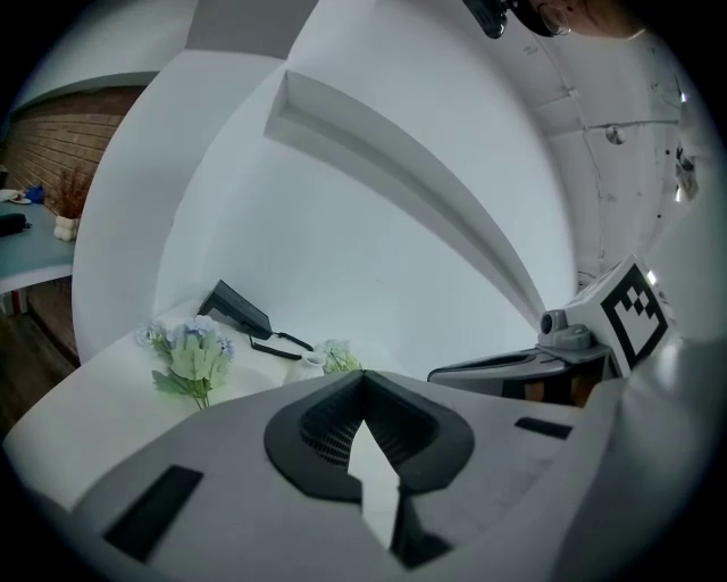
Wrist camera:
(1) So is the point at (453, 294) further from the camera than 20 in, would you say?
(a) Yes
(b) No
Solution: a
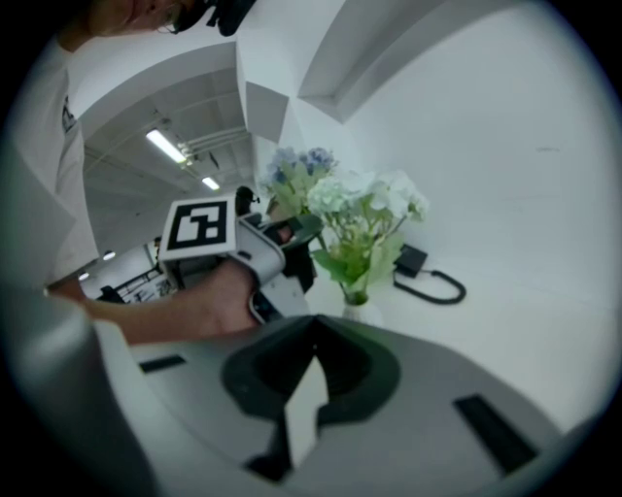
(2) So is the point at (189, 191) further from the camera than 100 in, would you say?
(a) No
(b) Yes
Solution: b
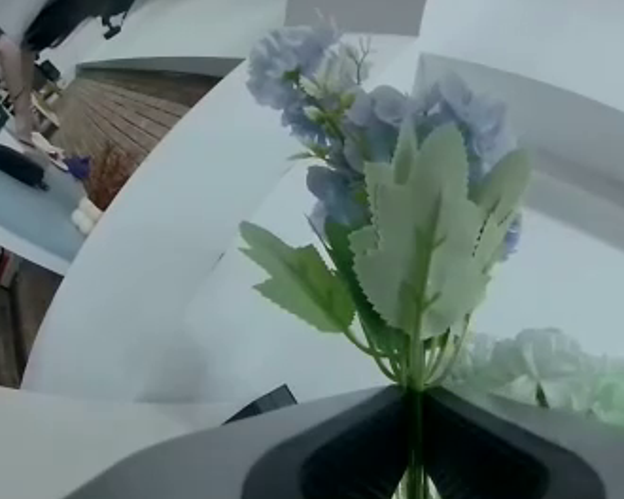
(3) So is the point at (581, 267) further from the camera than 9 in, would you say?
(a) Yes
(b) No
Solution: a
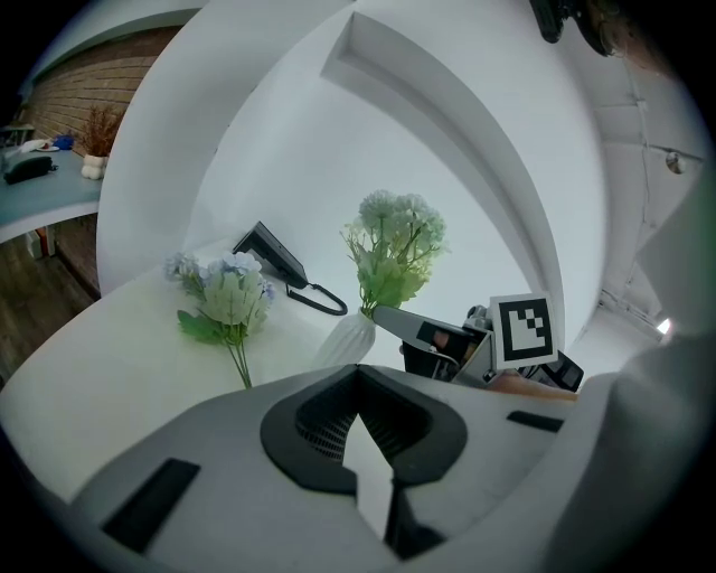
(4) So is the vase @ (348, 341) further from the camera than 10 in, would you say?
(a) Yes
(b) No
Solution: b
